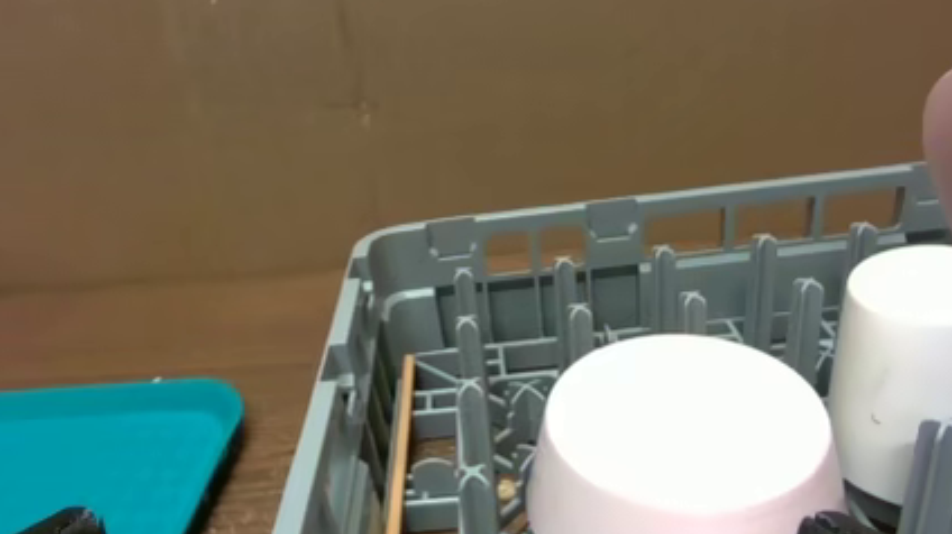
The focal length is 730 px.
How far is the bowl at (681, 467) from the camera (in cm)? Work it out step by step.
True size ≈ 10.4 cm
Edges: (535, 453), (843, 503)
Apparent size = √((843 − 535)² + (503 − 453)²) = 312 px
Depth = focal length × true size / apparent size = 730 × 10.4 / 312 = 24.3 cm
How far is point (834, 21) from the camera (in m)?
0.532
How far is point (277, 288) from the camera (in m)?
0.639
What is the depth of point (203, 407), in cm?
46.4
